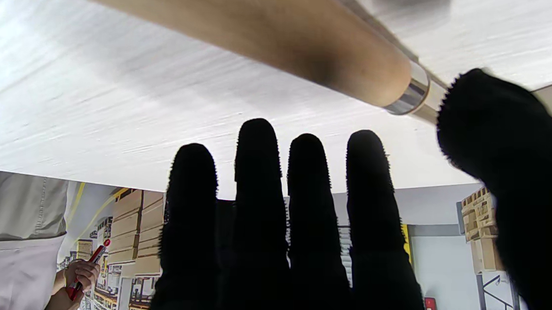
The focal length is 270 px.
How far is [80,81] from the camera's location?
135 millimetres

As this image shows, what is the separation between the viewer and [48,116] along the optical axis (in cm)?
17.4

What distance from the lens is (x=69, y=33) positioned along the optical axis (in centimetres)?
10.4

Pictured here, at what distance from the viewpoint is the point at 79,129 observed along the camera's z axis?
0.196 m

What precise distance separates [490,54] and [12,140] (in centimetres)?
32.9

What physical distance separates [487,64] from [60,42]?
198 mm

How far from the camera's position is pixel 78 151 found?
246 millimetres

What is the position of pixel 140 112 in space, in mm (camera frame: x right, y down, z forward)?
(-89, -28, 173)

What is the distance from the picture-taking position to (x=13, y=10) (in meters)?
0.092

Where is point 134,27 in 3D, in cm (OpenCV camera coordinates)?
(-5.5, -5.0, 10.3)

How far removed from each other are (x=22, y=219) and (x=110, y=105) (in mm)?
660

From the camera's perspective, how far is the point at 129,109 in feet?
0.551

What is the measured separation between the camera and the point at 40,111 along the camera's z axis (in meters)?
0.165

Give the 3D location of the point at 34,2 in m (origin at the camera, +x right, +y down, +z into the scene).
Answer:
(-0.083, -0.053, 0.089)

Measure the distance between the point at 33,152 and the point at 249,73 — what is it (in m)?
0.243

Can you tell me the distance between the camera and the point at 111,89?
14.5cm

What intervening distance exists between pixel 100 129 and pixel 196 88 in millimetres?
103
